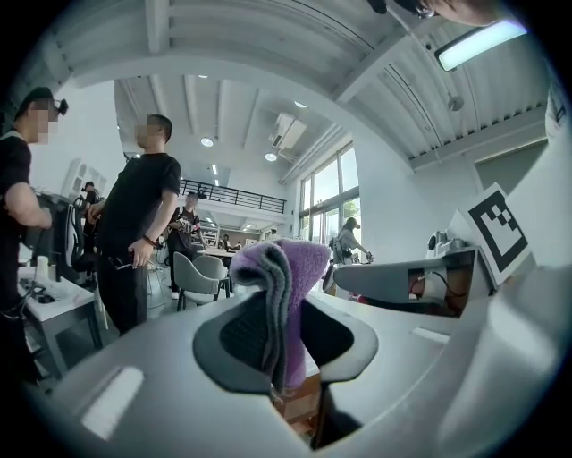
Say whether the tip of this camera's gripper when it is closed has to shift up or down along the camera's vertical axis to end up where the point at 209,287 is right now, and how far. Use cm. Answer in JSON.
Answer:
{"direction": "down", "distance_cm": 36.1}

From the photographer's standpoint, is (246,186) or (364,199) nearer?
(364,199)

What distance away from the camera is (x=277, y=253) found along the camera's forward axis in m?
0.089

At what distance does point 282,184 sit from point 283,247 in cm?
742.7

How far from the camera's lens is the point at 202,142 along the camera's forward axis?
15.261ft

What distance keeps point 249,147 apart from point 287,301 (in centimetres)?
695.0

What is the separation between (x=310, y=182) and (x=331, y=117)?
192.12 inches

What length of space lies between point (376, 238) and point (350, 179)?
2.141m

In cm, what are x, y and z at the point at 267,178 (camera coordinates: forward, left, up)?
(674.6, 93.0, 245.3)

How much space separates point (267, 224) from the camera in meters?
7.076

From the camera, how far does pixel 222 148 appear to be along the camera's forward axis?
17.552ft

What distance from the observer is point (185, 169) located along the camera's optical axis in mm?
4844

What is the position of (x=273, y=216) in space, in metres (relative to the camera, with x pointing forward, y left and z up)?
(6.790, 0.638, 0.494)

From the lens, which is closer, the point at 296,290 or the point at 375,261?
the point at 296,290

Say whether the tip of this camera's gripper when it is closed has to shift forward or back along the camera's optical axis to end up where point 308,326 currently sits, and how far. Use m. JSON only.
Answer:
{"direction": "back", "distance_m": 0.031}

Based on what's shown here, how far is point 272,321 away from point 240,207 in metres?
6.524

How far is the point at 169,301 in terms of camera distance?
1360 mm

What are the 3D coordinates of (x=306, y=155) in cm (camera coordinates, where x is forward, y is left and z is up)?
(515.4, -84.1, 290.5)

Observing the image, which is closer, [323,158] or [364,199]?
[364,199]

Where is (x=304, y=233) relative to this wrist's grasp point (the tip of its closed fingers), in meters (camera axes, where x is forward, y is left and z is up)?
(5.700, -0.802, -0.263)

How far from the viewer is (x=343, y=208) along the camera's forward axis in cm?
397.1

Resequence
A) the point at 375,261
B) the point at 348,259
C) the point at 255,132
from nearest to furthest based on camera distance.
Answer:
the point at 348,259
the point at 375,261
the point at 255,132

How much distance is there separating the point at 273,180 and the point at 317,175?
7.920 feet

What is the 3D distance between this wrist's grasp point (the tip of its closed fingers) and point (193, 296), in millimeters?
1190

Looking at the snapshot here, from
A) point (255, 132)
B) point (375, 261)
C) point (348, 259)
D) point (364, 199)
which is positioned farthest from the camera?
point (255, 132)

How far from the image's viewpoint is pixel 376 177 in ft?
8.594

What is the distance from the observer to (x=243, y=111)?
3.857 meters
